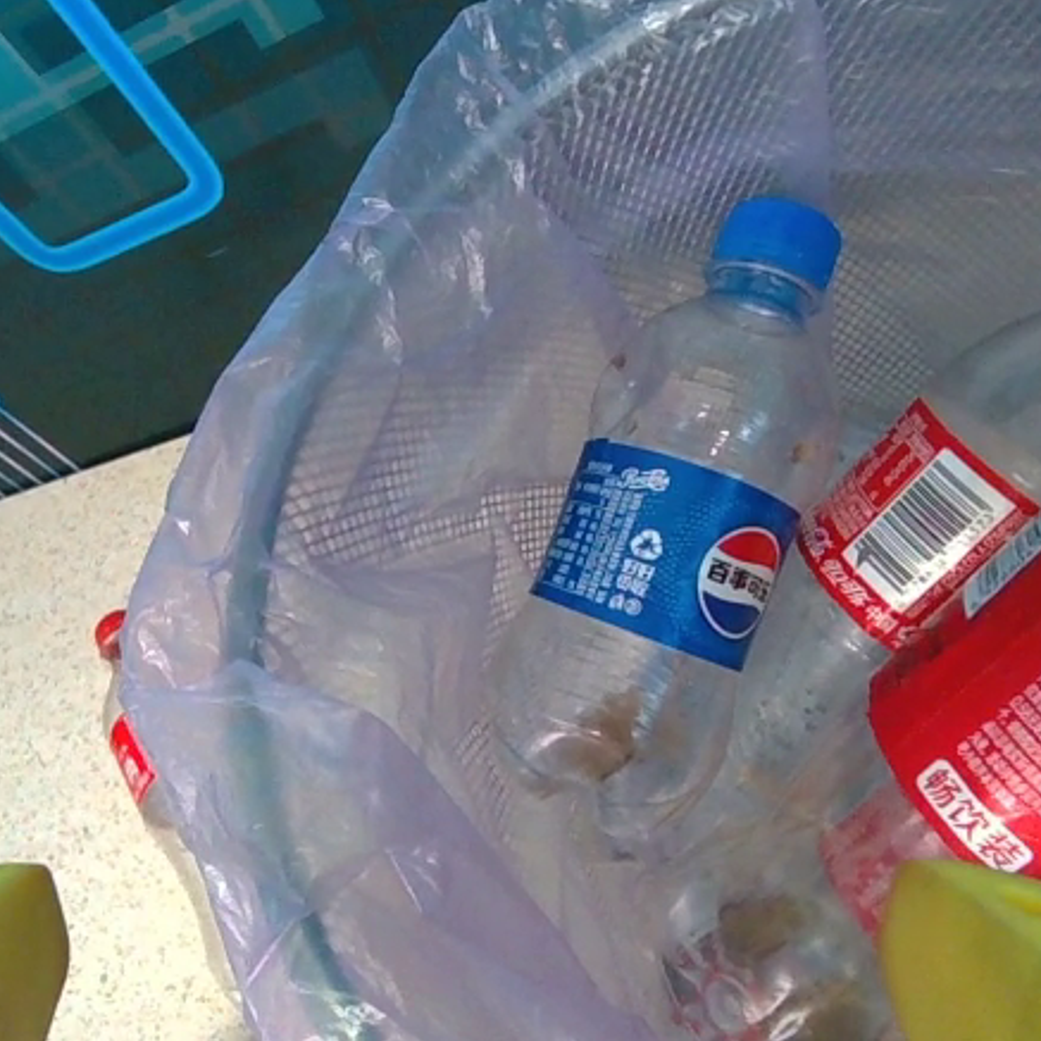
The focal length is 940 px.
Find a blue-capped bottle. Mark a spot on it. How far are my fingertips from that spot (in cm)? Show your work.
Where the fingertips would meet: pixel (470, 910), depth: about 9.3 cm
Blue-capped bottle: pixel (703, 460), depth: about 21.5 cm
Ahead = object depth - fingertip depth = 21.5 - 9.3 = 12.2 cm
Right of the fingertips: about 5.6 cm
Down from the fingertips: about -5.9 cm
Straight-line distance = sqrt(ahead^2 + right^2 + down^2) = sqrt(12.2^2 + 5.6^2 + (-5.9)^2) = 14.7 cm
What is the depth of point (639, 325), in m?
0.25
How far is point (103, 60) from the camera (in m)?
0.43
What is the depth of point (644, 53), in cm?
20.5
